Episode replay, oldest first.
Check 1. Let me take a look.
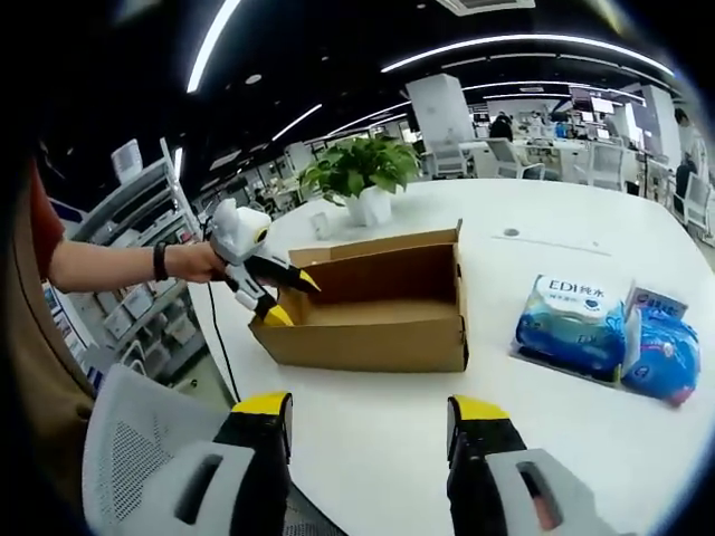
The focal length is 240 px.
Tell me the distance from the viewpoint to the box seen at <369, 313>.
39 centimetres.
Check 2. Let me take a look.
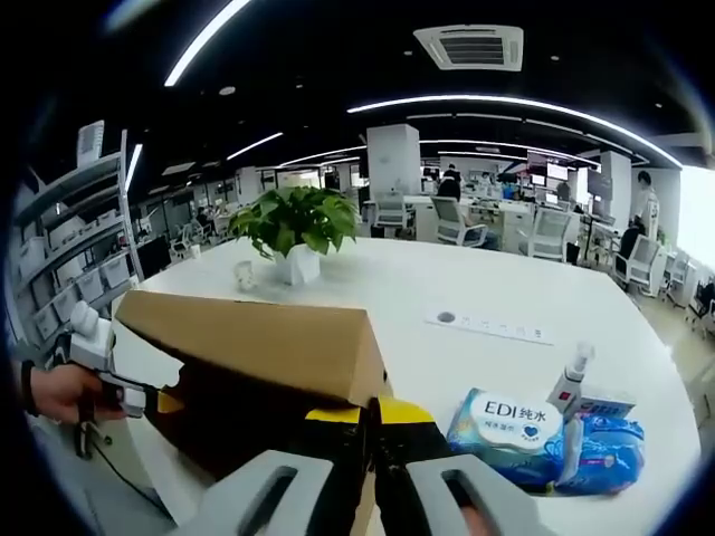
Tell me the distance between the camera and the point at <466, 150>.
519 centimetres.
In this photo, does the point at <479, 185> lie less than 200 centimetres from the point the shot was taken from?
No.
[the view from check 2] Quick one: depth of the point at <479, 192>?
463 centimetres.
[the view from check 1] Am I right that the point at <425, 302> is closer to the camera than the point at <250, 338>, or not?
Yes.
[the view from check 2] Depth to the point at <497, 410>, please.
20 centimetres.
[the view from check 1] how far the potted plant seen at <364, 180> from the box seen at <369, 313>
44 centimetres.
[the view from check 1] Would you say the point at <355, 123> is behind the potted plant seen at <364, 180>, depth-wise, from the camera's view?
Yes.
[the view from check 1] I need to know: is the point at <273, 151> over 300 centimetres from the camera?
Yes.
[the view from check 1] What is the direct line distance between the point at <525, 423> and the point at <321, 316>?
36 centimetres.
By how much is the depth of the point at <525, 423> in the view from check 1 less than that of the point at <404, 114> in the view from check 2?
402 centimetres.
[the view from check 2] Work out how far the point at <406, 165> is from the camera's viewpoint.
471 centimetres.
